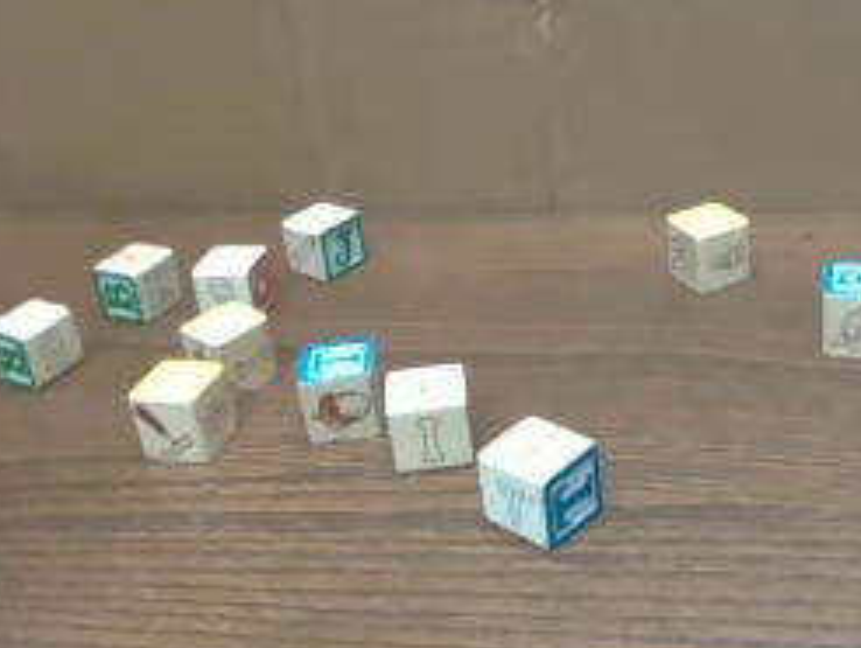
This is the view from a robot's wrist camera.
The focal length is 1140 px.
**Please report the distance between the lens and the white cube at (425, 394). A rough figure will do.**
About 17 inches.

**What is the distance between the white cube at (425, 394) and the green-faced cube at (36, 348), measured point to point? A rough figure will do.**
About 8 inches.

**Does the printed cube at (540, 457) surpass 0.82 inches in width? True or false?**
True.

